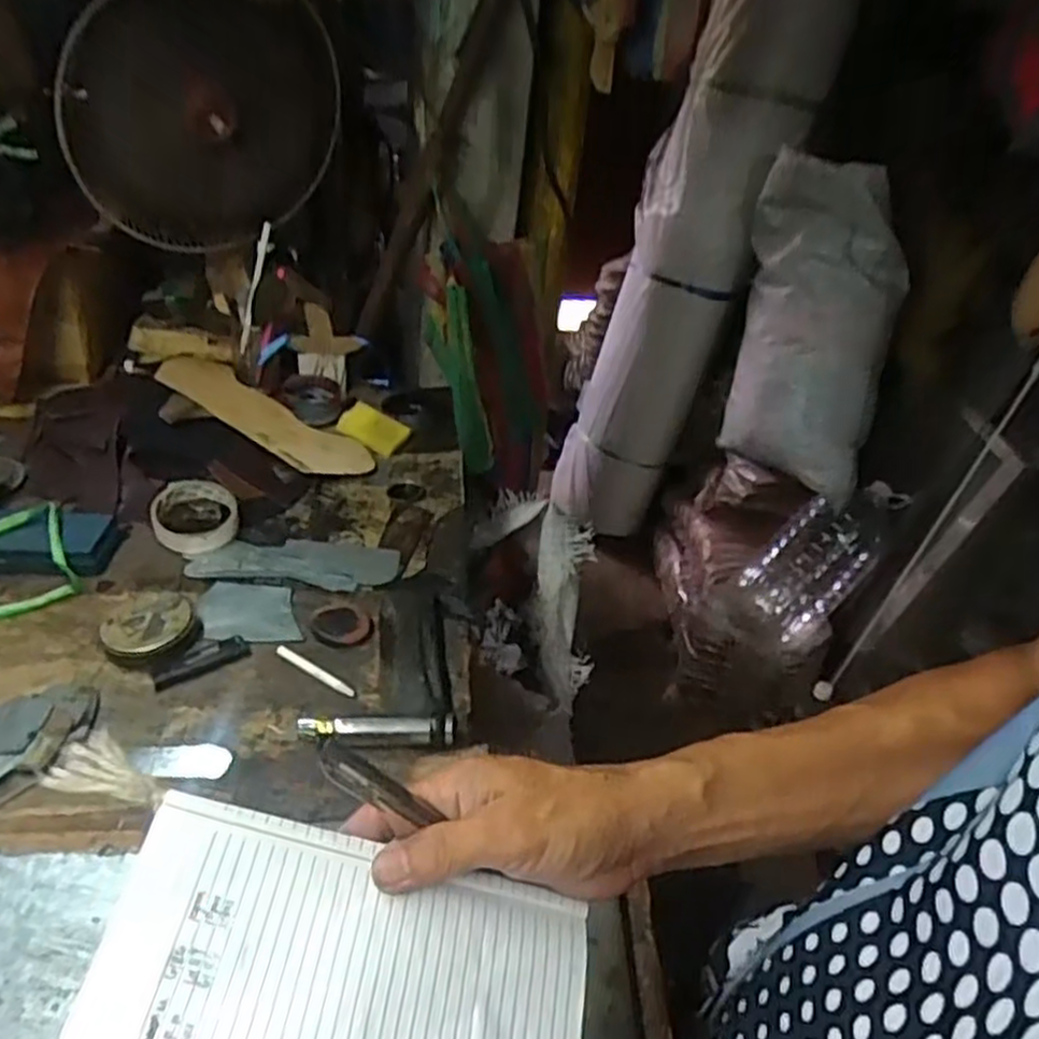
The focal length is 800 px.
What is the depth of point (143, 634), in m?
0.690
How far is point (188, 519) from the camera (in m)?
0.838
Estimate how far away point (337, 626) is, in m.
0.729
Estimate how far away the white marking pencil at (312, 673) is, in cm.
68.8
